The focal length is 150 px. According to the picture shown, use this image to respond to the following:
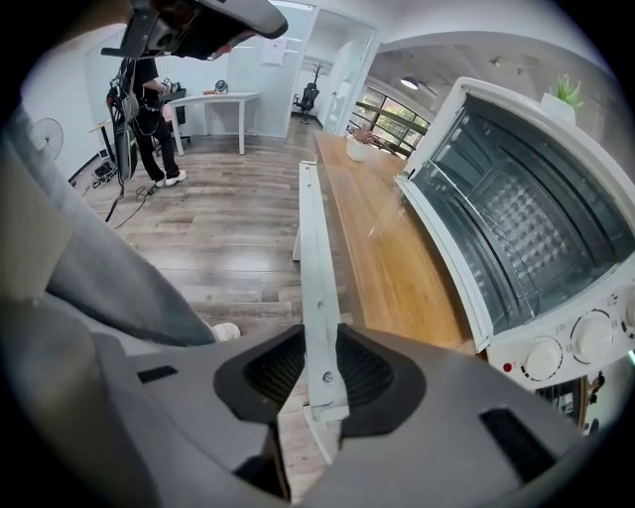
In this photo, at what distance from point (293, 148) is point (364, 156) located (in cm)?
228.0

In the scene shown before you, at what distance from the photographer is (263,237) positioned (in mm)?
1056

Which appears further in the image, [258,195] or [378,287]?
[258,195]

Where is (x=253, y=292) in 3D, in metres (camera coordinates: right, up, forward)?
(-0.407, -0.239, 0.841)

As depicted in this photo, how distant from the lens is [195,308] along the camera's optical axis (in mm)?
695

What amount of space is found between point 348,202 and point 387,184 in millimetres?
157

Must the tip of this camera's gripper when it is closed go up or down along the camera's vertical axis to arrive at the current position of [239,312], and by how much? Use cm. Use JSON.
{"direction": "down", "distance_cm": 28.7}

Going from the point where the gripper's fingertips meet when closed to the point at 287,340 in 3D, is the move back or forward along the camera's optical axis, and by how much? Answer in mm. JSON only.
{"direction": "back", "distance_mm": 25}

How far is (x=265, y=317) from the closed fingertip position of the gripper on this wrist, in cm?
81.2

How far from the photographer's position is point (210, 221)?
1.01 metres

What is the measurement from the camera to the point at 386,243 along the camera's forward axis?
19.0 centimetres

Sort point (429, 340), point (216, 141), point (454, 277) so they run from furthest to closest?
1. point (216, 141)
2. point (454, 277)
3. point (429, 340)

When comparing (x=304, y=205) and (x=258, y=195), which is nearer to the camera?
(x=304, y=205)

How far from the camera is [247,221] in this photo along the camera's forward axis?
109.2 cm

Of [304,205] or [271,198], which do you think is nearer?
[304,205]

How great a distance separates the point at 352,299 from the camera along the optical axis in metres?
0.15

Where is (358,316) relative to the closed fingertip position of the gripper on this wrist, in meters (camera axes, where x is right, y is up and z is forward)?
(0.043, -0.008, 0.028)

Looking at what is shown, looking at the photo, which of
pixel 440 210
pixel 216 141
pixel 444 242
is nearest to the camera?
pixel 444 242

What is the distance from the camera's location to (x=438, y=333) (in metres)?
0.13

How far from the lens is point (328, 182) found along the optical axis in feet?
0.79

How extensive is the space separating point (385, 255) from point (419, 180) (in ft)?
0.72

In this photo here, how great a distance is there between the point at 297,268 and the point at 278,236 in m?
0.29

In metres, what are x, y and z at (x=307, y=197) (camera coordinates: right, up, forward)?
(-0.019, 0.074, 0.197)

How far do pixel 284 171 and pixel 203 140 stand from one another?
1722 millimetres

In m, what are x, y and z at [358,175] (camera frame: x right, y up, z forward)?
(0.077, 0.161, 0.287)

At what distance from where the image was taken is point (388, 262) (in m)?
0.17

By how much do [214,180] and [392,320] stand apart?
71.61 inches
